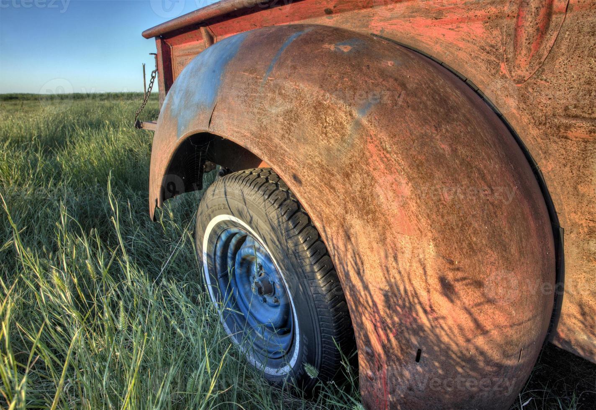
End to end, the tire seen at 271,279 spans about 2.0 ft.
The length of the blue steel wheel rim seen at 252,293 is about 1.4 ft.
